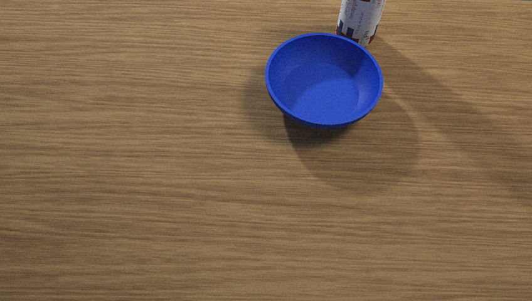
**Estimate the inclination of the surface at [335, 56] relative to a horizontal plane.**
approx. 46 degrees

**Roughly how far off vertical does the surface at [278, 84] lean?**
approx. 47 degrees

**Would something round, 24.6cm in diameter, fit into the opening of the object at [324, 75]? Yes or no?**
no

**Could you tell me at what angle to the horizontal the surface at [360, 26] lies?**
approx. 90 degrees

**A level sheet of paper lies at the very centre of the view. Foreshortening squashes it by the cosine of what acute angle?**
approx. 31 degrees

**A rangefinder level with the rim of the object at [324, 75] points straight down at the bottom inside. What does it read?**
approx. 3.1cm

